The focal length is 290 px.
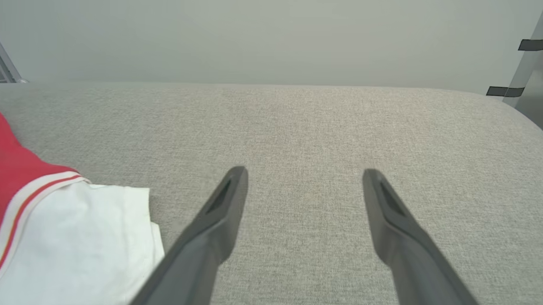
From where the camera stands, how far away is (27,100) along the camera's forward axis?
41.2cm

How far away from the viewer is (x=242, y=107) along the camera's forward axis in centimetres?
36.2

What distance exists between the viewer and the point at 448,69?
0.529m

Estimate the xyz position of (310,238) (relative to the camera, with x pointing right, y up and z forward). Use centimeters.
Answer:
(2.8, -6.2, 20.5)

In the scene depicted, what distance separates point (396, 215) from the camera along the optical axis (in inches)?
3.17

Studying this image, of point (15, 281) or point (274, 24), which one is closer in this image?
point (15, 281)

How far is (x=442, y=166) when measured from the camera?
10.23 inches

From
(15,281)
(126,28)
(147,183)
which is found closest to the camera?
(15,281)

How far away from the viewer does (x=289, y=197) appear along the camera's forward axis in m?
0.237

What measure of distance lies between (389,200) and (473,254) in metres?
0.156

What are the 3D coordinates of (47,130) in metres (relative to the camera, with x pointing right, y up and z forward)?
(-0.252, 0.025, 0.337)

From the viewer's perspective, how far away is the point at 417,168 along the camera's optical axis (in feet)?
0.846

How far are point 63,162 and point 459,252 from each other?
34.9 cm

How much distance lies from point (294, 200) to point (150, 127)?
0.625 feet

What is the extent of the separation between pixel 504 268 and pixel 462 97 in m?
0.285

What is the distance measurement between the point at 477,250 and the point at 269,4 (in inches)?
20.10

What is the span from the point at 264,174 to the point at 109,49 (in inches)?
24.36

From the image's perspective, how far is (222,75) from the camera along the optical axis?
65.5cm

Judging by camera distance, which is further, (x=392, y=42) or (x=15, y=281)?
(x=392, y=42)

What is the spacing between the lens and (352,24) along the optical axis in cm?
52.2

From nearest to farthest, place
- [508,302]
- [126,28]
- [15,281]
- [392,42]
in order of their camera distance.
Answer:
[508,302] → [15,281] → [392,42] → [126,28]

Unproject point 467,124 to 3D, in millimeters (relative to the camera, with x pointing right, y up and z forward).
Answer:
(230, 32, 319)

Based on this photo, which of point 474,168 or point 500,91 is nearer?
point 474,168
